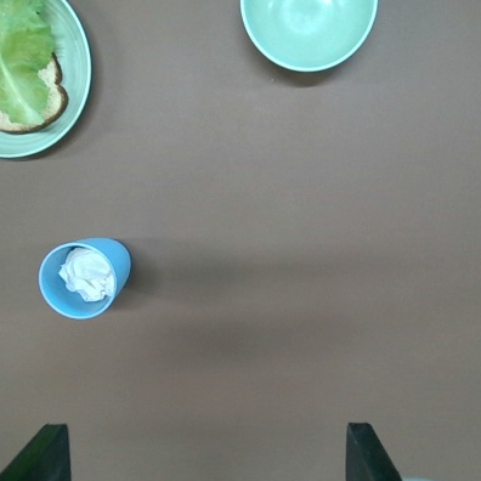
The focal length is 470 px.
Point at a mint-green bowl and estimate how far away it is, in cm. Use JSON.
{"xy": [306, 7], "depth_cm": 49.8}
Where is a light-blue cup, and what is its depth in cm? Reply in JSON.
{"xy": [67, 301], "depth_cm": 50.1}
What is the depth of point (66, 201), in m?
0.56
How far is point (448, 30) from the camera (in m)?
0.51
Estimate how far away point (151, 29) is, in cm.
52.0
